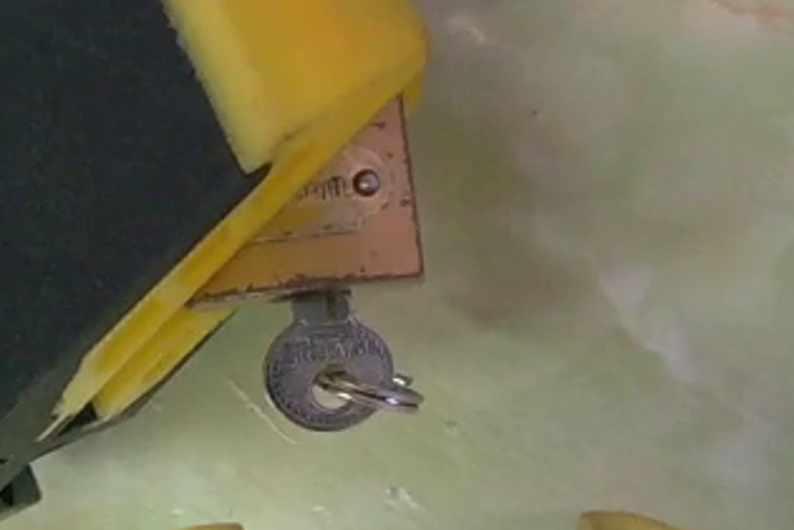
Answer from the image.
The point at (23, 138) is 81 mm above the work surface.
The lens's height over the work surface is 160 mm.
